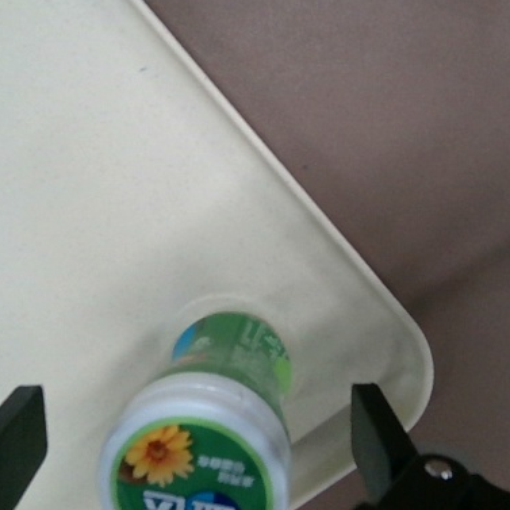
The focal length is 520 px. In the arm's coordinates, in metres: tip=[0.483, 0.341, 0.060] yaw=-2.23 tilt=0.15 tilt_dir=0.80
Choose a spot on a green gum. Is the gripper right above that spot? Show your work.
Green gum: at (199, 467)
Going straight down, the gripper lands at: (203, 389)
Offset right in the picture: about 0.002 m
Offset up in the picture: about -0.015 m
Picture right, in the arm's axes = (cos(yaw), sin(yaw)) = (cos(-2.23), sin(-2.23)) = (-0.612, -0.790)
Picture up, in the arm's axes = (-sin(yaw), cos(yaw)) = (0.790, -0.612)
Move = offset right * picture right + offset up * picture up = 0.002 * (-0.612, -0.790) + (-0.015) * (0.790, -0.612) = (-0.013, 0.008) m
Goal = tip + move = (0.483, 0.341) + (-0.013, 0.008) = (0.470, 0.349) m
Distance to move = sqrt((-0.013)^2 + 0.008^2) = 0.015 m
Lined up (within 0.02 m)? 0.015 < 0.02, so yes
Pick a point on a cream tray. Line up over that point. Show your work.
Cream tray: at (41, 183)
Going straight down, the gripper lands at: (203, 389)
Offset right in the picture: about -0.085 m
Offset up in the picture: about 0.058 m
Picture right, in the arm's axes = (cos(yaw), sin(yaw)) = (cos(-2.23), sin(-2.23)) = (-0.612, -0.790)
Picture up, in the arm's axes = (-sin(yaw), cos(yaw)) = (0.790, -0.612)
Move = offset right * picture right + offset up * picture up = -0.085 * (-0.612, -0.790) + 0.058 * (0.790, -0.612) = (0.098, 0.032) m
Goal = tip + move = (0.483, 0.341) + (0.098, 0.032) = (0.581, 0.373) m
Distance to move = sqrt(0.098^2 + 0.032^2) = 0.103 m
Lined up before the move (within 0.02 m)? 0.103 >= 0.02, so no
